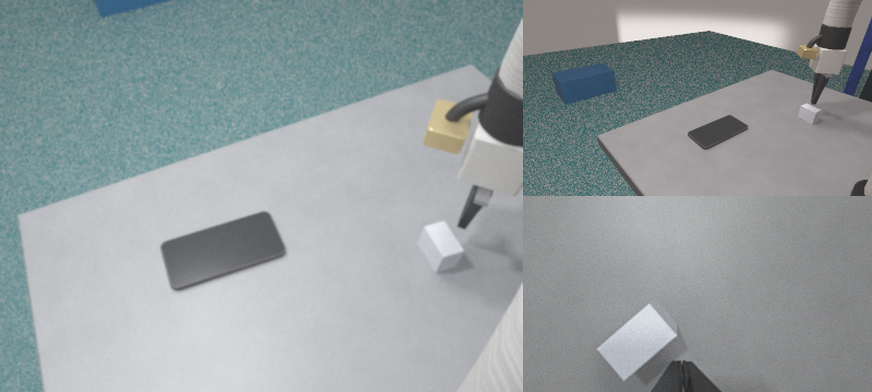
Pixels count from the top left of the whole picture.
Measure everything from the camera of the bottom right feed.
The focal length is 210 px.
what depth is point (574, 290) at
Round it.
16cm.
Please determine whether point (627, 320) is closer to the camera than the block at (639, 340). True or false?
False.
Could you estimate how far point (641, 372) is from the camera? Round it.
17cm.
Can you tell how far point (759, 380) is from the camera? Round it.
18cm.
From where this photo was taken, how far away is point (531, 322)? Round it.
15cm.
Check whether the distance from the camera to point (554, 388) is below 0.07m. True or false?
False.
